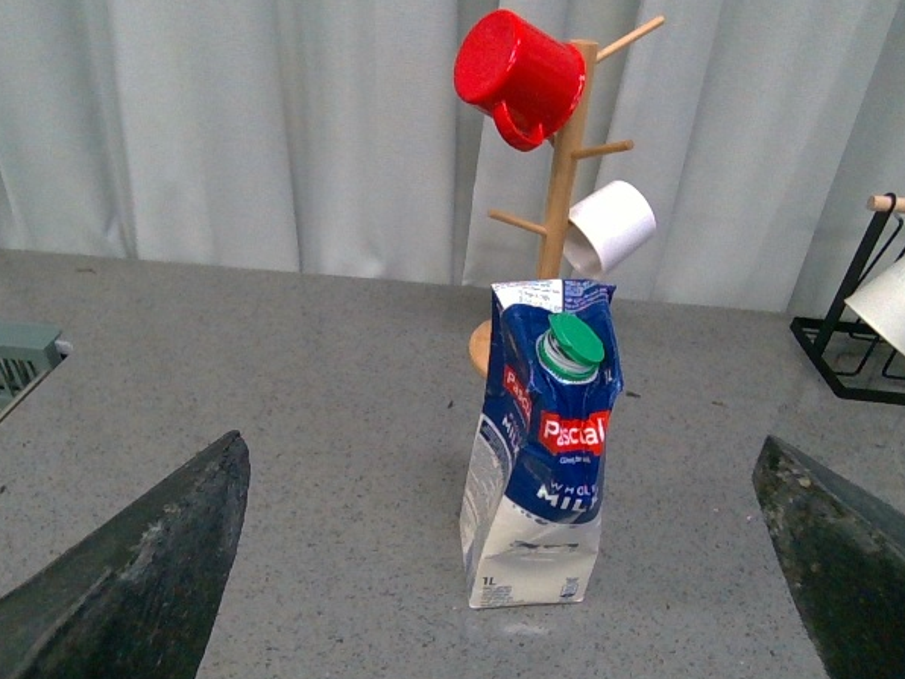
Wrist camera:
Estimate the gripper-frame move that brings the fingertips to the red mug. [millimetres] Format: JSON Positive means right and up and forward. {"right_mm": 47, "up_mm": 19, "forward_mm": 365}
